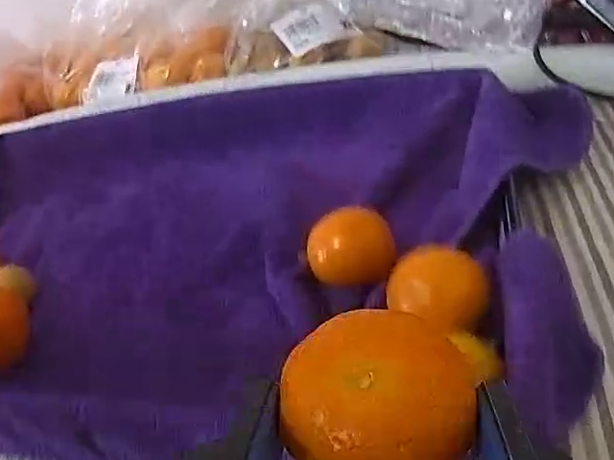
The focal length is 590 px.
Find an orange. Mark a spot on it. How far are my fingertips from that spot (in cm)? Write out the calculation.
Where the fingertips would meet: at (381, 407), depth ~ 12.9 cm
Orange: at (378, 399), depth ~ 10.3 cm
Forward = object depth - fingertip depth = 10.3 - 12.9 = -2.6 cm
Right of the fingertips ~ -0.1 cm
Down from the fingertips ~ -0.9 cm
Straight-line distance = sqrt(forward**2 + right**2 + down**2) = sqrt((-2.6)**2 + (-0.1)**2 + (-0.9)**2) = 2.8 cm
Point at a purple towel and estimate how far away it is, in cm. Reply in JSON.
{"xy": [160, 226], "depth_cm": 28.2}
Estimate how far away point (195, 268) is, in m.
0.253
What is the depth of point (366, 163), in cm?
28.5
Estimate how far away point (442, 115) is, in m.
0.284
